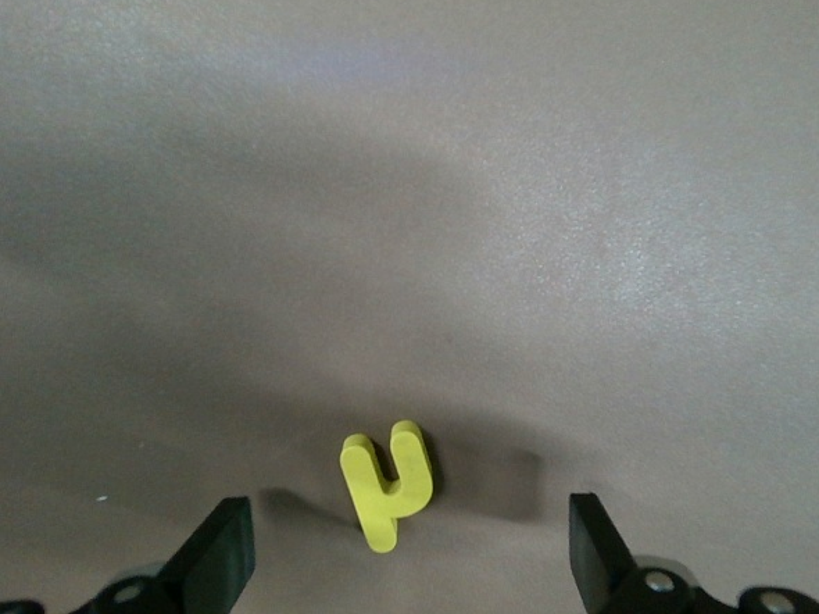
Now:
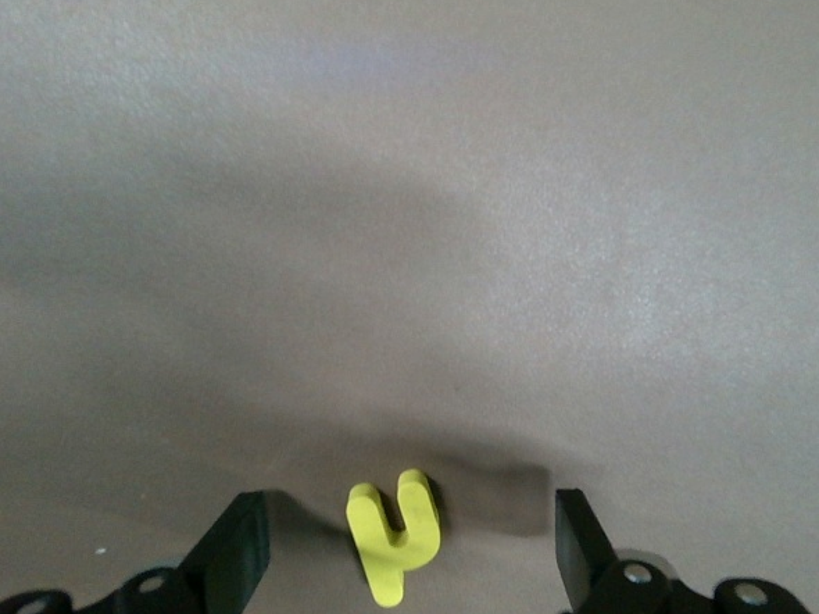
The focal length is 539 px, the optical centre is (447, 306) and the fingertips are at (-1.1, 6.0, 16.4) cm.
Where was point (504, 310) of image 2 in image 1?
[496, 262]
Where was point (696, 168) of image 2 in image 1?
[691, 118]
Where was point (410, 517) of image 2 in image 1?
[402, 466]
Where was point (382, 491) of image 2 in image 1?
[375, 442]
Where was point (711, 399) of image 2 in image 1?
[702, 352]
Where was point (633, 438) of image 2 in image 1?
[624, 391]
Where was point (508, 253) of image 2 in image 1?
[500, 204]
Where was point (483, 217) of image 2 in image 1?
[476, 168]
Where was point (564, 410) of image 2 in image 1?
[556, 363]
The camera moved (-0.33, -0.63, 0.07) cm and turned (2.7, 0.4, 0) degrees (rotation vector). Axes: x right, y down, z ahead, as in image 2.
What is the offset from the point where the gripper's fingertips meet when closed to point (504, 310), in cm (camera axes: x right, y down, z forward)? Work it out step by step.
Match in image 1: (496, 262)
Lens distortion: small
Without the rotation = (496, 262) rotated by (-2.7, -0.4, 0) degrees = (492, 288)
Shift in y = 288 - 310 = -22 px
Pixels from centre = 288 - 306 = -18 px
Depth = (focal length * move down - pixels from centre * move ahead) / shift = (539 * (-0.63) - (-18) * 0.07) / (-22) = (-339.57 - (-1.26)) / (-22) = -338.31 / (-22) = 15.4 cm
Right of the camera = (x - centre x) * depth / focal length = (504 - 447) * 15.4 / 539 = 1.6 cm
Down from the camera = (y - centre y) * depth / focal length = (310 - 306) * 15.4 / 539 = 0.1 cm
Offset = (right, down, depth) - fingertips = (1.6, 0.1, 15.4) - (-1.1, 6.0, 16.4) = (2.7, -5.9, -1.0) cm
If I closed now, would that point be between the fingertips? no
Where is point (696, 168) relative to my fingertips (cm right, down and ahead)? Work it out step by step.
Match in image 1: (691, 118)
Lens distortion: small
Without the rotation = (691, 118) rotated by (-2.7, -0.4, 0) degrees = (683, 147)
Shift in y = 147 - 168 = -21 px
Pixels from centre = 147 - 306 = -159 px
Depth = (focal length * move down - pixels from centre * move ahead) / shift = (539 * (-0.63) - (-159) * 0.07) / (-21) = (-339.57 - (-11.13)) / (-21) = -328.44 / (-21) = 15.6 cm
Right of the camera = (x - centre x) * depth / focal length = (696 - 447) * 15.6 / 539 = 7.2 cm
Down from the camera = (y - centre y) * depth / focal length = (168 - 306) * 15.6 / 539 = -4.0 cm
Offset = (right, down, depth) - fingertips = (7.2, -4.0, 15.6) - (-1.1, 6.0, 16.4) = (8.3, -10.0, -0.8) cm
If I closed now, would that point be between the fingertips? no
